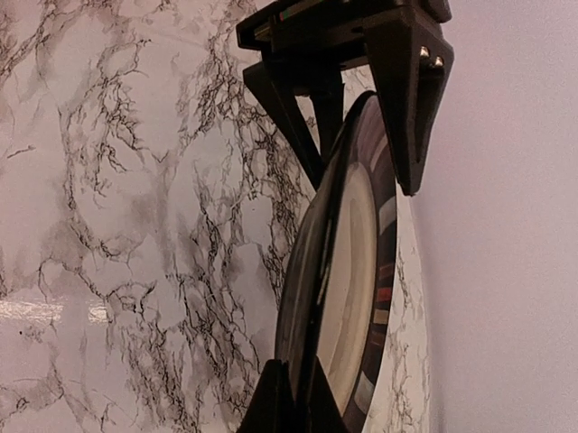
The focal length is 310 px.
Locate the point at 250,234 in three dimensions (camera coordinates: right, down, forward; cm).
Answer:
(-3.2, 2.0, 32.1)

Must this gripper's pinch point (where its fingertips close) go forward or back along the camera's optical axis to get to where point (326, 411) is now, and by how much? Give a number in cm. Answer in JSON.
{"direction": "back", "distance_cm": 3.1}

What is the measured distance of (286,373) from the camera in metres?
0.080

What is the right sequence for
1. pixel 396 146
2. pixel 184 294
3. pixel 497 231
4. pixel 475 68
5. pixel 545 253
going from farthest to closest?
1. pixel 475 68
2. pixel 497 231
3. pixel 545 253
4. pixel 184 294
5. pixel 396 146

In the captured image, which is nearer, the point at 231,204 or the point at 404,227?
the point at 231,204

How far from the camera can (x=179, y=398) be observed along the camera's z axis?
230 millimetres

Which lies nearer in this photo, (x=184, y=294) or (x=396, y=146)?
(x=396, y=146)

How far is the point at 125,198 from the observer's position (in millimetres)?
251

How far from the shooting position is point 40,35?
21.8cm

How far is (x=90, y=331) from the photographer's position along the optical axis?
0.204 m

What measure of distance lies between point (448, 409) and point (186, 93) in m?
0.660

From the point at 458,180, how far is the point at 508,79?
8.46 inches

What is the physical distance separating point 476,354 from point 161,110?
59.3cm

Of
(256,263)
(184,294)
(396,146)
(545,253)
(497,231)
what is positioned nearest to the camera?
(396,146)

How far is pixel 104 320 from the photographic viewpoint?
21.3 centimetres

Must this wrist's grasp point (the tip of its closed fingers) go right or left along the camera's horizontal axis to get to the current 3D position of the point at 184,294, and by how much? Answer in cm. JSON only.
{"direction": "left", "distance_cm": 8.7}

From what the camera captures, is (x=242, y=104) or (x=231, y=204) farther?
(x=242, y=104)

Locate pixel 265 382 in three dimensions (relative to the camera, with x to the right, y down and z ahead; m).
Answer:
(-0.004, 0.046, 0.077)

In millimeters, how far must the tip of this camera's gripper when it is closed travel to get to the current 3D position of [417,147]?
110

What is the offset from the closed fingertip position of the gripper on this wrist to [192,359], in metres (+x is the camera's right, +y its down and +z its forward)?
(-0.080, 0.077, 0.155)

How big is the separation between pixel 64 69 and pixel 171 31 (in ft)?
0.478

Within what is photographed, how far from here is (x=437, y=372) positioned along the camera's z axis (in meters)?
0.474

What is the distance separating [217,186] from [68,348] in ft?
0.684

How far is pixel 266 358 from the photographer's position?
11.57 inches

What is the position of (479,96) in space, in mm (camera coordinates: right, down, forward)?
(363, -215, 463)

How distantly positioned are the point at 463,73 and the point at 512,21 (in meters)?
0.156

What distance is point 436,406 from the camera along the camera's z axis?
455 mm
